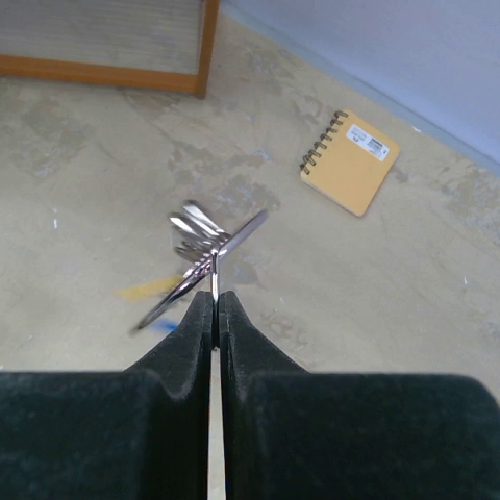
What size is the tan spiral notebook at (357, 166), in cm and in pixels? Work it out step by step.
Physical size: about 8.2 cm
Edge pixels: (319, 140), (381, 182)
Size in the image = sqrt((381 - 319)^2 + (182 - 140)^2) = 75 px
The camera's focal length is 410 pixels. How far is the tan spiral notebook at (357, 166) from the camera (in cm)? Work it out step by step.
Distance from the camera = focal length * physical size / size in the image = 410 * 8.2 / 75 = 44.8 cm
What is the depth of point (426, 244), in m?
0.445
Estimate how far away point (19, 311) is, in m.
0.373
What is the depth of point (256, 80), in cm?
47.1
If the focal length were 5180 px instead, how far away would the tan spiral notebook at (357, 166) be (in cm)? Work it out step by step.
Distance from the camera = focal length * physical size / size in the image = 5180 * 8.2 / 75 = 566.3 cm
